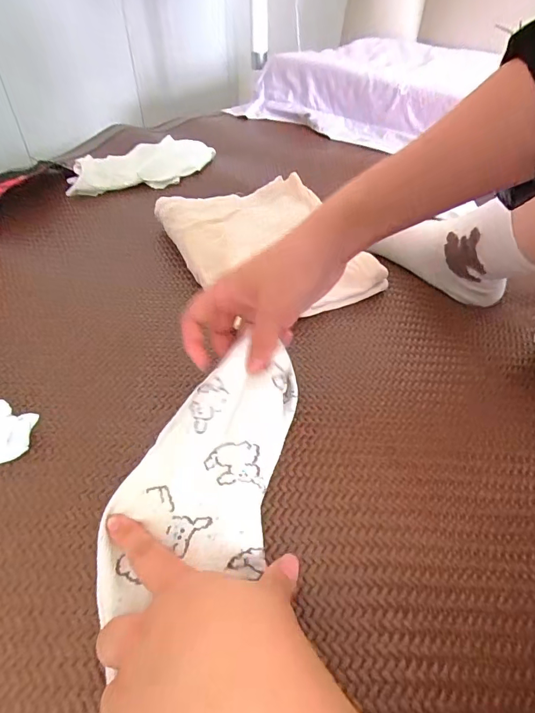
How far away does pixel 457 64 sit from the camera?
90.9cm

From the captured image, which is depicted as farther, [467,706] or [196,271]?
[196,271]

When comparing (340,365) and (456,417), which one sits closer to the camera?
(456,417)

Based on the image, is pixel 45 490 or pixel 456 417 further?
pixel 456 417

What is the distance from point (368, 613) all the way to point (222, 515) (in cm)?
9.7

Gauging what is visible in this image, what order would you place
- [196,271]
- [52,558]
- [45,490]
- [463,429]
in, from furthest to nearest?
[196,271]
[463,429]
[45,490]
[52,558]

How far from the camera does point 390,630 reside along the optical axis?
0.740 ft

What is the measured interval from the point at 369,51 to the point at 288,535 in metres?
1.150

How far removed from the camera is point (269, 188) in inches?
20.68

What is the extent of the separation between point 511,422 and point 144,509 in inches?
11.15

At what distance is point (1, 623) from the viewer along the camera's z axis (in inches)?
8.81

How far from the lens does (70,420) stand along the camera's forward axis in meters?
0.317

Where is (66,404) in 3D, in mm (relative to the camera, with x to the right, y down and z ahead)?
(-156, 37, 327)

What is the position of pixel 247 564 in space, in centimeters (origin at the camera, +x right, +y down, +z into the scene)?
(-1.1, 11.6, 23.6)

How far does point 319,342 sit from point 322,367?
0.031 meters

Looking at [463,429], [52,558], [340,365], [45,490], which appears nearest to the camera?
[52,558]

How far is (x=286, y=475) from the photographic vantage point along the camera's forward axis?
29.1 centimetres

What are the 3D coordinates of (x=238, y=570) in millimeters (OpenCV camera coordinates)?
(-16, 119, 232)

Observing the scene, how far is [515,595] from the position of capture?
0.248m

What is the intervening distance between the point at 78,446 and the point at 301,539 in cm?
16.8

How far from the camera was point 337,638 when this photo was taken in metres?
0.223

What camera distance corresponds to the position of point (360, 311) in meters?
0.425

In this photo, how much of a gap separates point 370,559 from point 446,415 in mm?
135
